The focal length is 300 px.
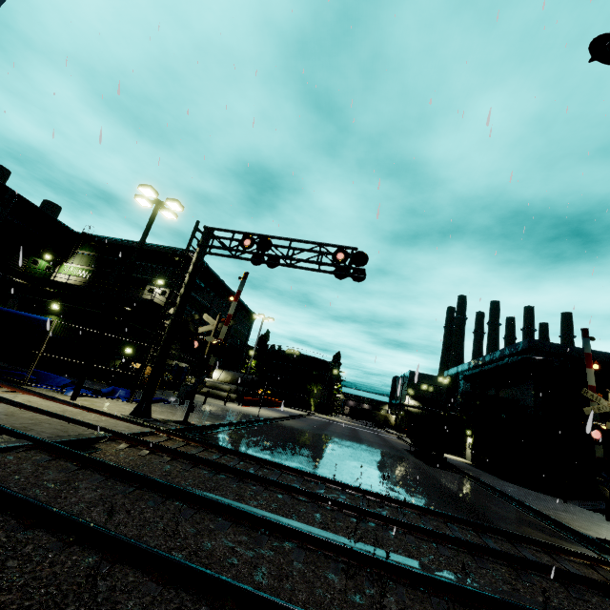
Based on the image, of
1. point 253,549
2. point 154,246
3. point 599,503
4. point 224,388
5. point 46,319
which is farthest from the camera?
point 224,388

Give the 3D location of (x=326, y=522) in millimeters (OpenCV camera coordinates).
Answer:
(478, 4851, 6793)

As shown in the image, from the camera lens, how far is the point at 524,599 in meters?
5.62

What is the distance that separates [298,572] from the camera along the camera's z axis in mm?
4512

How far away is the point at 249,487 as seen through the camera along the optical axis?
7.65 m

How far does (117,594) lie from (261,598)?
153cm

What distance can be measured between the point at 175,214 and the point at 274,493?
46.6 feet

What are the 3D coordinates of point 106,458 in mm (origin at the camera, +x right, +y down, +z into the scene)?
(-4917, 3809, 7547)

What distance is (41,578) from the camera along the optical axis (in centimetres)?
323

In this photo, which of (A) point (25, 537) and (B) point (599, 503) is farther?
(B) point (599, 503)

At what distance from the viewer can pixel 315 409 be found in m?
70.1

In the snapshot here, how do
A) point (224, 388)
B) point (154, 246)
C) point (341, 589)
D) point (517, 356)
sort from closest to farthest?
point (341, 589)
point (517, 356)
point (154, 246)
point (224, 388)

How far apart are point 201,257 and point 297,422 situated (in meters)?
23.9

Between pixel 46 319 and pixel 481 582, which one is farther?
pixel 46 319

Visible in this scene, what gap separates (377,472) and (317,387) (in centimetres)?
5739

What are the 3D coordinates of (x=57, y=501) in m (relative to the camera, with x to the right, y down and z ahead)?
(-3.86, 3.07, 4.75)

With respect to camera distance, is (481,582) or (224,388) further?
(224,388)

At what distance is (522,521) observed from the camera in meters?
11.9

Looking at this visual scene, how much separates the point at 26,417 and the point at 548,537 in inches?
667

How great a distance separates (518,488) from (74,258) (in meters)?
47.9

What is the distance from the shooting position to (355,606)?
13.3 ft

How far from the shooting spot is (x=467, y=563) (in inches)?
251

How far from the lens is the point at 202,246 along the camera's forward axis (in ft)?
46.2
